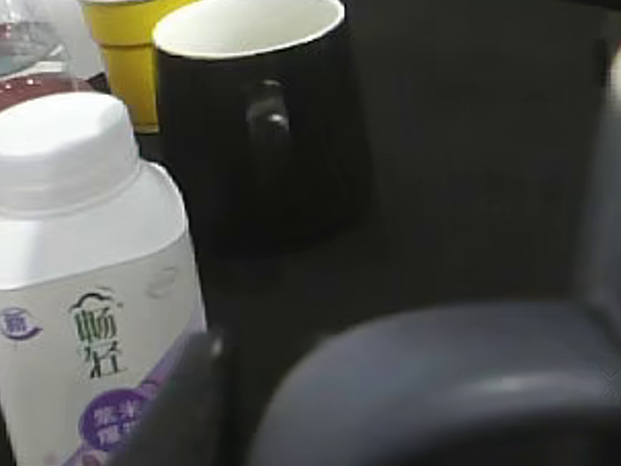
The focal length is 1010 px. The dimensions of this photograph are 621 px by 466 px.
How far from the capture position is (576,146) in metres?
0.451

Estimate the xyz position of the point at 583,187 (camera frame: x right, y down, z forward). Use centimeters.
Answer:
(11.1, -1.9, 42.1)

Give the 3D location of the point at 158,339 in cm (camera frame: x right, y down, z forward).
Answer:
(-3.7, 2.6, 24.9)

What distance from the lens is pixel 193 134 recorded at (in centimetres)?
38.6

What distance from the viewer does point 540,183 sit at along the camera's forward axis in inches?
16.80

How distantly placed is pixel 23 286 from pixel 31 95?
108mm

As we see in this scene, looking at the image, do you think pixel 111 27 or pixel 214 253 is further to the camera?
pixel 111 27

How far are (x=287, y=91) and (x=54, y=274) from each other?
16.0 cm

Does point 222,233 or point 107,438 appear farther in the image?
point 222,233

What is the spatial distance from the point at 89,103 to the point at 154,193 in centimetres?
3.0

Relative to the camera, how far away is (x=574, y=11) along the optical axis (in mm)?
592

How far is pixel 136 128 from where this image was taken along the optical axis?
0.515 metres

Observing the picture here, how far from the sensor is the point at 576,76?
1.687 feet

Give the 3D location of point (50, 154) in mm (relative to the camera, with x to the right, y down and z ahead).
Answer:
(-62, -18, 235)

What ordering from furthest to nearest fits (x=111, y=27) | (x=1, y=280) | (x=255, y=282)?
(x=111, y=27)
(x=255, y=282)
(x=1, y=280)

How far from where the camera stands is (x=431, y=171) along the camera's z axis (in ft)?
1.461

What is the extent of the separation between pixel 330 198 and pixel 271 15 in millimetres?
87

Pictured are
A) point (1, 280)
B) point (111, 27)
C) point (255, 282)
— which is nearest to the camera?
point (1, 280)

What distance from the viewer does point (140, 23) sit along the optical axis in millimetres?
488

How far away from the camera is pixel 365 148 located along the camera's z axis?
418 mm

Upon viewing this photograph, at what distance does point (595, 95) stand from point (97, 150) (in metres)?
0.319

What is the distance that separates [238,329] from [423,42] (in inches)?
10.89

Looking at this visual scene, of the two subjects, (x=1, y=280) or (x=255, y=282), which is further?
(x=255, y=282)
